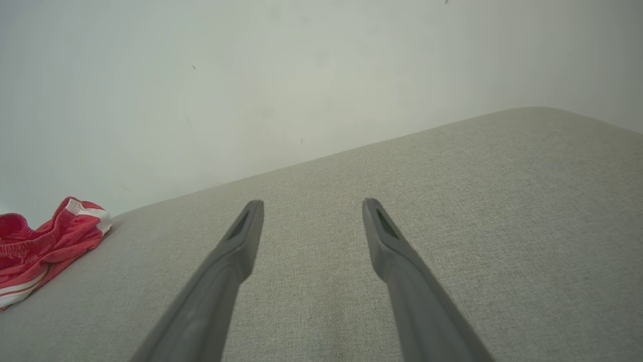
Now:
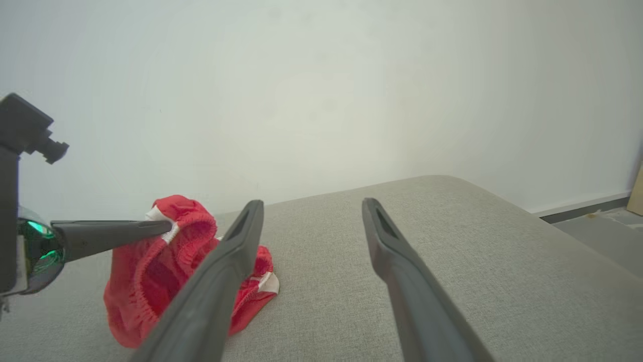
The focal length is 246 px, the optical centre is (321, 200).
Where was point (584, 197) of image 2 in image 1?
out of view
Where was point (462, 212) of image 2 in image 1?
[576, 146]
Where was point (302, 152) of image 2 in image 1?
[350, 96]
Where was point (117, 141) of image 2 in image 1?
[160, 106]
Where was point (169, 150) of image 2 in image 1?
[210, 110]
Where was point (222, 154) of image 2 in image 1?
[263, 108]
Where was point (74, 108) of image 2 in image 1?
[115, 76]
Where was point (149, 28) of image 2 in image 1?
out of view
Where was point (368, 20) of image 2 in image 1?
out of view
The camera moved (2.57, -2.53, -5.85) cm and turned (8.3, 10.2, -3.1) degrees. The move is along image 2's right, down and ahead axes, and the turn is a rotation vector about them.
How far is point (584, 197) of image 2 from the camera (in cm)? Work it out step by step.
Same point in image 1: out of view, so can't triangulate
Depth ~ 80.4 cm
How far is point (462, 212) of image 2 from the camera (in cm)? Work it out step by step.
Same point in image 1: (576, 146)
Lens distortion: too large to triangulate
Depth ~ 39.9 cm
